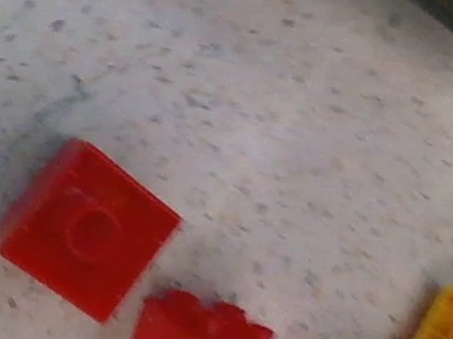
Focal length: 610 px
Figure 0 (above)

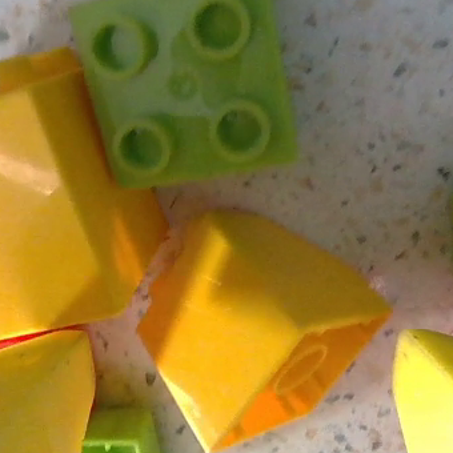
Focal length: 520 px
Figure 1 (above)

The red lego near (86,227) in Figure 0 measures 3.4 cm across.
